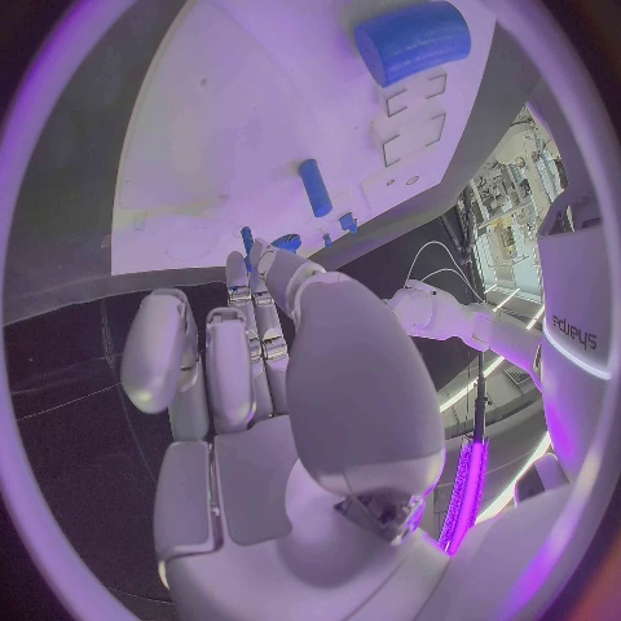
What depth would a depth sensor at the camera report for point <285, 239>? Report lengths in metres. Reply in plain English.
It's 0.269 metres away.

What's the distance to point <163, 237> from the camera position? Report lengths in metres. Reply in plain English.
I'd estimate 0.142 metres.

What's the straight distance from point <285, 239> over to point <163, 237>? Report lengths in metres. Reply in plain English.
Somewhere around 0.174 metres.

